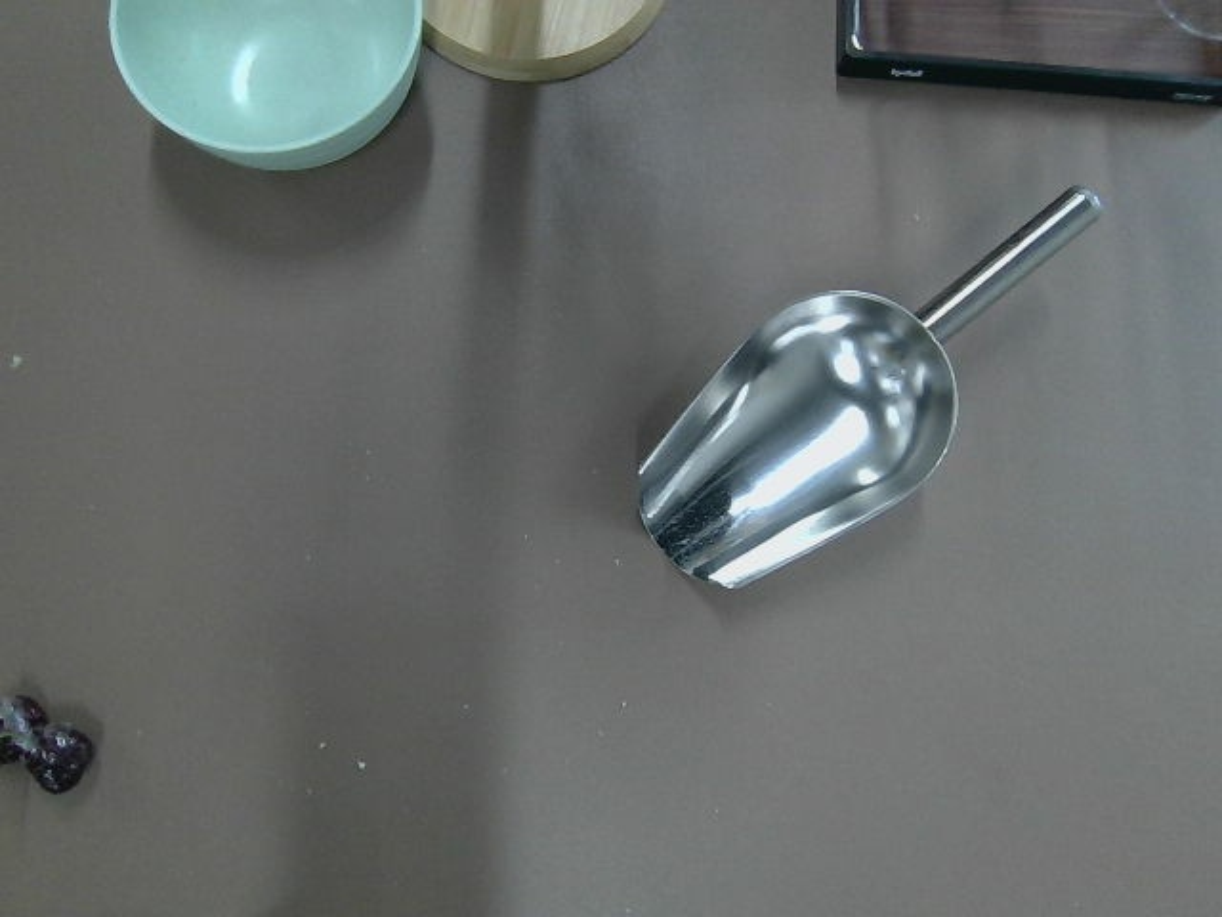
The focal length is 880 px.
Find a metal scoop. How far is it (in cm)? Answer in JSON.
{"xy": [821, 425], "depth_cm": 39.5}
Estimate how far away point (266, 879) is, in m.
0.378
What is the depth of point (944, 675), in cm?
40.1
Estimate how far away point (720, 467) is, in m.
0.393
